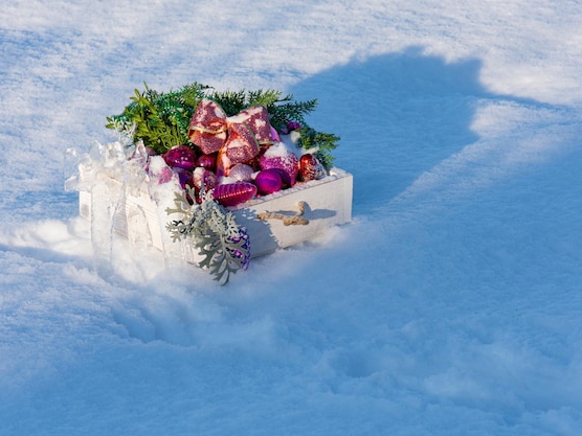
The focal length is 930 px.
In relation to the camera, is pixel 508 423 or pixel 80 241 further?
pixel 80 241

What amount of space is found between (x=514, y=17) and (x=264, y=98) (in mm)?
2983

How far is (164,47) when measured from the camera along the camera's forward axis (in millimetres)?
5715

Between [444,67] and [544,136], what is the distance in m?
1.12

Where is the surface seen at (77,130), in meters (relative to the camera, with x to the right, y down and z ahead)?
(-1.07, -0.44, 4.71)

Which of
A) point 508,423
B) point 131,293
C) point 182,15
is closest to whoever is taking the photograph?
point 508,423

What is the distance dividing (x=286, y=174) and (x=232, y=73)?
78.6 inches

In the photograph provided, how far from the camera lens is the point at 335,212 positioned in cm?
361

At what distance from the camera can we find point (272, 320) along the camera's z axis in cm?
301

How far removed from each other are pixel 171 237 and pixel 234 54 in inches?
96.9

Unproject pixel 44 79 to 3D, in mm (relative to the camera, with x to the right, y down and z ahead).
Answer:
(-1393, -781, 5281)

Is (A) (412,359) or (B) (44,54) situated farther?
(B) (44,54)

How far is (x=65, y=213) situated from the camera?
3830mm

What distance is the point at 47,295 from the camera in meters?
3.19

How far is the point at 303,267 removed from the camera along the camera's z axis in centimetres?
336

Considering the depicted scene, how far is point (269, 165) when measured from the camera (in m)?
3.46

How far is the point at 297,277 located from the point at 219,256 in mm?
287

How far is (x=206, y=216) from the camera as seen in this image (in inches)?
124

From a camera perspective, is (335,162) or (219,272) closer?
(219,272)

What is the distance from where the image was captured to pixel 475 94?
5.14 meters

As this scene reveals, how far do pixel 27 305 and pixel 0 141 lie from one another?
164cm

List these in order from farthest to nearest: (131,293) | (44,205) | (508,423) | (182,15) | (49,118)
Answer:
1. (182,15)
2. (49,118)
3. (44,205)
4. (131,293)
5. (508,423)

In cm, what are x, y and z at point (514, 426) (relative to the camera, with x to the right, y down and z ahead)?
(60, 56, 251)
